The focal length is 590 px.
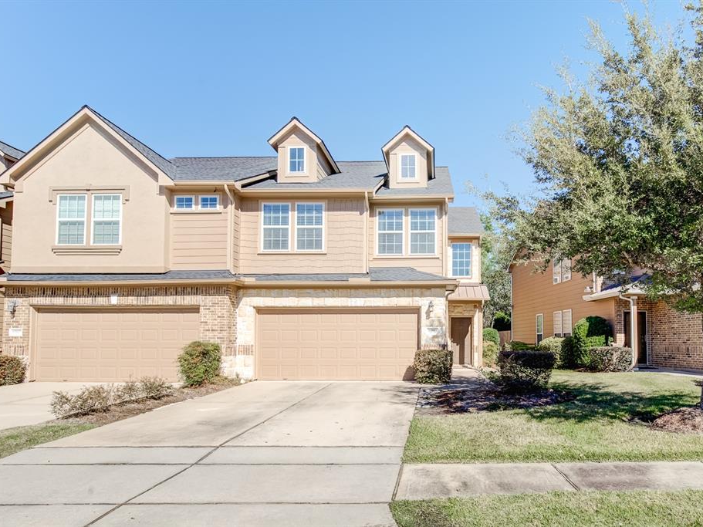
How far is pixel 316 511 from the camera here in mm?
5507

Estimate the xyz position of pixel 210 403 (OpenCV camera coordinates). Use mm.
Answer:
(-3055, 3021, 12857)

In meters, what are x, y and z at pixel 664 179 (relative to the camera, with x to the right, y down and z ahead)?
(4.59, -1.23, 8.75)

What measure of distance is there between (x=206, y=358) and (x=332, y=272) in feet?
15.2

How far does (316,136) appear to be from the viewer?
62.0 feet

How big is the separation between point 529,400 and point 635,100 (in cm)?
586

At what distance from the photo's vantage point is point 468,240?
24922mm

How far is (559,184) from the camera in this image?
10.4 metres

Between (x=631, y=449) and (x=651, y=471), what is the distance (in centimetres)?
99

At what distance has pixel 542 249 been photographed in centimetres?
1073

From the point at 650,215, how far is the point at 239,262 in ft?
40.6

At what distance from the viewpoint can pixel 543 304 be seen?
2855cm

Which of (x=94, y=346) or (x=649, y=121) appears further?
(x=94, y=346)

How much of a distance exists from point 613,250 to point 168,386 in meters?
10.2

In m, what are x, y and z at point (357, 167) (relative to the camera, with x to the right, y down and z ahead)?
(0.23, -3.56, 22.16)

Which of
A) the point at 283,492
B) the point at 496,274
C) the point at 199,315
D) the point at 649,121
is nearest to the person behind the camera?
the point at 283,492

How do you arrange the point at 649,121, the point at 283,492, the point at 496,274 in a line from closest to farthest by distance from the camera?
the point at 283,492 → the point at 649,121 → the point at 496,274

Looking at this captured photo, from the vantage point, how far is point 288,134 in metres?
19.1

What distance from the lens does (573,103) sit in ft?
33.7

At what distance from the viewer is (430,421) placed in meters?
10.0

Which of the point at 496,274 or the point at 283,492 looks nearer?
the point at 283,492

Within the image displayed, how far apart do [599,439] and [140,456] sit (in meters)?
6.27

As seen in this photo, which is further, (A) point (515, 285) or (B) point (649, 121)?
(A) point (515, 285)
